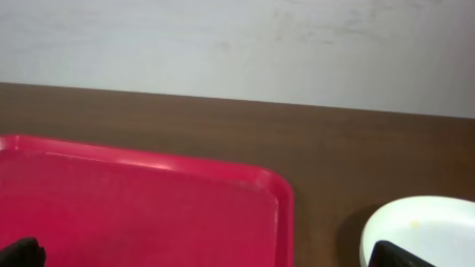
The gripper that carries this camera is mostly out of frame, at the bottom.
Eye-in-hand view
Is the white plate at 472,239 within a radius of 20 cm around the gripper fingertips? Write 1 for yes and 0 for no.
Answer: 0
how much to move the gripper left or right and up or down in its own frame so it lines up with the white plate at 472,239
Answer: 25.4 cm to the right; 15.5 cm down
